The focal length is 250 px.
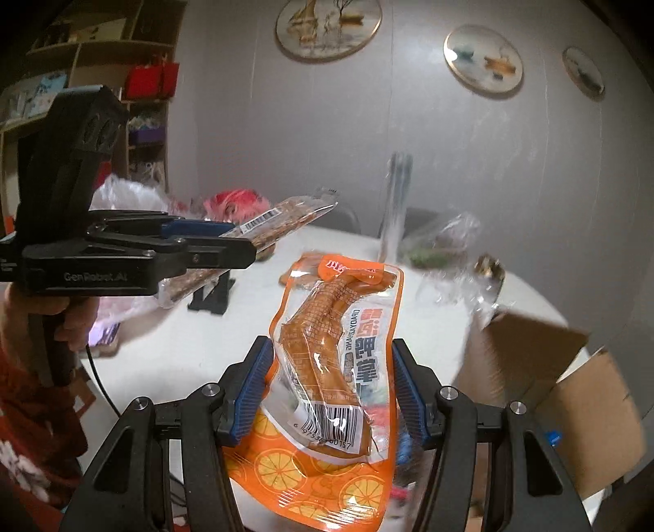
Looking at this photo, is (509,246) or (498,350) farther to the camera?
(509,246)

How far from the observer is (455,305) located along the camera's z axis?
515mm

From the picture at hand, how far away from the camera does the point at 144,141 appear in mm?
997

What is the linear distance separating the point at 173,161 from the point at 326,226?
3.786 ft

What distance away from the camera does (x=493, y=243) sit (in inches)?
41.74

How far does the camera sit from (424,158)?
3.369 feet

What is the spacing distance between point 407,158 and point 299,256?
0.381m

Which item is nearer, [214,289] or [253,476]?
[253,476]

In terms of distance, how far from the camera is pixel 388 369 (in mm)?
112

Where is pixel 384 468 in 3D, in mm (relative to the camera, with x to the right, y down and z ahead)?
(25, 82, 83)

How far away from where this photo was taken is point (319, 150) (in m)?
1.193

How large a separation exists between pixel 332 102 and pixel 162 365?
129.5 cm

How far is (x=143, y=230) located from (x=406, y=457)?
0.329 meters

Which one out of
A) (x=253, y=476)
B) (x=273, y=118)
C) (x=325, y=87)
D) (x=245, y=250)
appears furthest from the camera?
(x=273, y=118)

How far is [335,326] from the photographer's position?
13.6 centimetres

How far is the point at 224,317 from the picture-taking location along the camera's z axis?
431 millimetres

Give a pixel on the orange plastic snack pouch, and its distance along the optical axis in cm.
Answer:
(331, 368), 11.5 cm

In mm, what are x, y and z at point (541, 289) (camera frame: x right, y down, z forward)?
(1211, 61, 1021)
